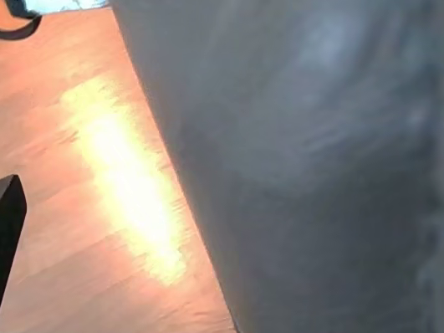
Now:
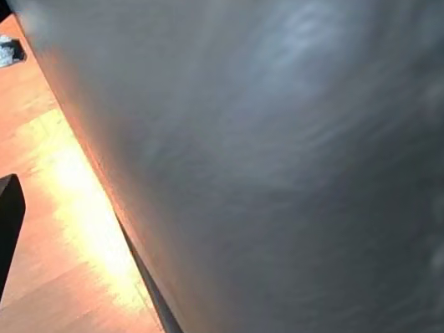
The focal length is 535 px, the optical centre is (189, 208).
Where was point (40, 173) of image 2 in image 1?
[81, 140]
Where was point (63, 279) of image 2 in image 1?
[104, 243]
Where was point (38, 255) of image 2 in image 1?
[81, 218]
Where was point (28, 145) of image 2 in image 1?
[71, 111]
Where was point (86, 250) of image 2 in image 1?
[129, 215]
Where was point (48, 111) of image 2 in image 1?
[92, 78]
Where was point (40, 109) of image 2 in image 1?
[84, 75]
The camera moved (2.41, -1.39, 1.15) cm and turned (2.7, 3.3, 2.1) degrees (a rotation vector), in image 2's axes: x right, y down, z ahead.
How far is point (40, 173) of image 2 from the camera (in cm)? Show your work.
Same point in image 1: (81, 140)
Lens distortion: small
With the camera's turn undone = (81, 140) rotated by (-2.7, -3.3, -2.1) degrees = (47, 169)
Shift in x = 47 - 40 = 7 px, too small to triangulate
Depth by eye: about 134.7 cm
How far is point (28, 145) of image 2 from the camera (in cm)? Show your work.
Same point in image 1: (71, 111)
Lens distortion: small
With the camera's turn undone = (71, 111) rotated by (-2.7, -3.3, -2.1) degrees = (36, 141)
Shift in x = 36 - 28 = 8 px, too small to triangulate
Depth by eye: about 145.1 cm
